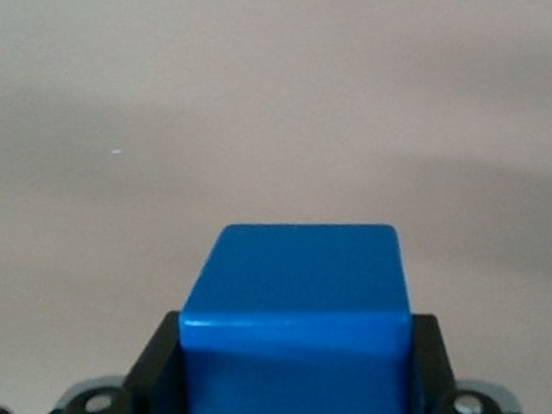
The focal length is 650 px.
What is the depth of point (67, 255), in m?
0.386
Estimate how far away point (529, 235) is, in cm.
37.1
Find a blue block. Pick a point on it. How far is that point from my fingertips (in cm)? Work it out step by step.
Where the fingertips would meet: pixel (306, 349), depth ≈ 16.4 cm
Blue block: pixel (295, 363), depth ≈ 13.3 cm
Forward = object depth - fingertip depth = 13.3 - 16.4 = -3.1 cm
Right of the fingertips ≈ 0.0 cm
Down from the fingertips ≈ -0.8 cm
Distance = sqrt(forward^2 + right^2 + down^2) = sqrt((-3.1)^2 + 0.0^2 + (-0.8)^2) = 3.2 cm
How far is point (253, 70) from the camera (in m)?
0.353
